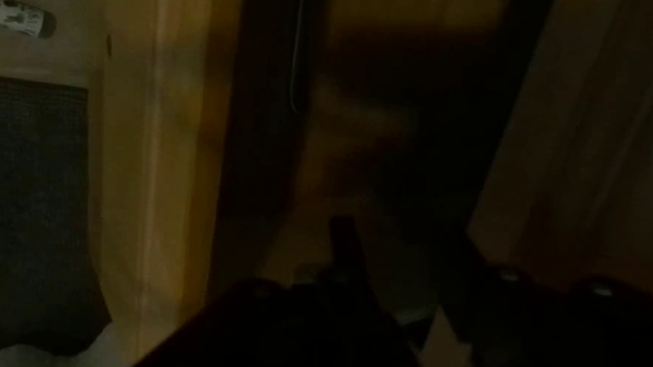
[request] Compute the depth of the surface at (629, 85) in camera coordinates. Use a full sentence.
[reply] The range from the camera to the surface at (629, 85) is 16.6 cm.
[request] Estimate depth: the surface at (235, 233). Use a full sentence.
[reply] Relative to the camera, the surface at (235, 233) sits at a depth of 36.4 cm.
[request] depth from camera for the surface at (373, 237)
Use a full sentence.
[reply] The camera depth at the surface at (373, 237) is 39.3 cm.
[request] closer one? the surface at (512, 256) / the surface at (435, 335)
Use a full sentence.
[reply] From the camera's viewpoint, the closer of the surface at (512, 256) and the surface at (435, 335) is the surface at (512, 256).
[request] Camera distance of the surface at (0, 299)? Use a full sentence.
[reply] Measured from the camera, the surface at (0, 299) is 97.2 cm away.
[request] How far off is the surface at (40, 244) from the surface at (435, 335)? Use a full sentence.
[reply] The real-world distance between the surface at (435, 335) and the surface at (40, 244) is approximately 88.4 cm.
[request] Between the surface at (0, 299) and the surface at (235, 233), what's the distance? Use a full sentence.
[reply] The segment joining the surface at (0, 299) and the surface at (235, 233) has a length of 83.1 cm.
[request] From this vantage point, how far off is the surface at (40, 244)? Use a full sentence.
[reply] The range from the camera to the surface at (40, 244) is 96.4 cm.
